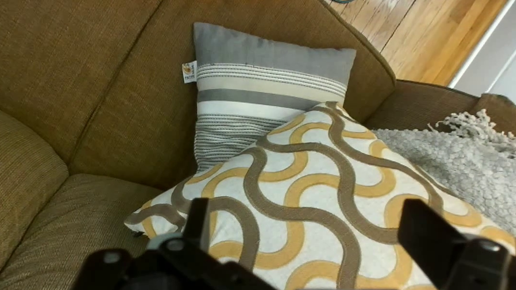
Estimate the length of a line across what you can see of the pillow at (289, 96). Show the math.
True span ≈ 31.5 cm
Edge pixels: (197, 96), (344, 96)
Apparent span = 344 - 197 = 147 px
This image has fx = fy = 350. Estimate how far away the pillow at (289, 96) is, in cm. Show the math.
Distance from the camera = focal length × true span / apparent span = 350 × 31.5 / 147 = 75.0 cm
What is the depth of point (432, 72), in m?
1.42
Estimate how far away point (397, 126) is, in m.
0.78
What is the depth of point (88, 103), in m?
0.74
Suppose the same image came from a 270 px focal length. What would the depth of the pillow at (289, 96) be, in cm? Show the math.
Distance from the camera = focal length × true span / apparent span = 270 × 31.5 / 147 = 57.9 cm
